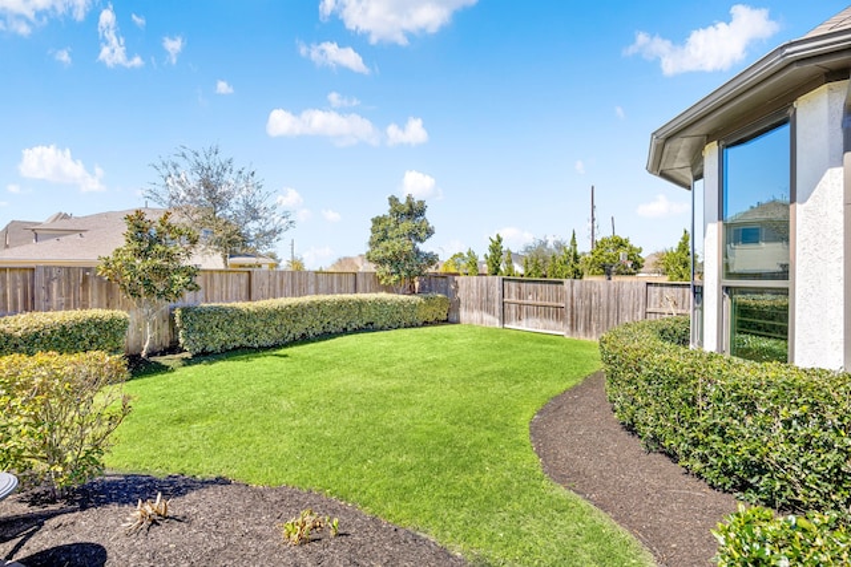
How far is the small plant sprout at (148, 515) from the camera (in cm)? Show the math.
Opposite edges: (122, 526), (169, 500)
Actual span ≈ 32.2 cm
Span in the image = √((169 − 122)² + (526 − 500)²) = 54 px
Focal length ≈ 430 px
Distance from the camera = focal length × actual span / span in the image = 430 × 32.2 / 54 = 256.4 cm
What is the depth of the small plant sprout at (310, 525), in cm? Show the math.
Opposite edges: (281, 531), (338, 519)
Actual span ≈ 34.5 cm
Span in the image = √((338 − 281)² + (531 − 519)²) = 58 px
Distance from the camera = focal length × actual span / span in the image = 430 × 34.5 / 58 = 255.8 cm
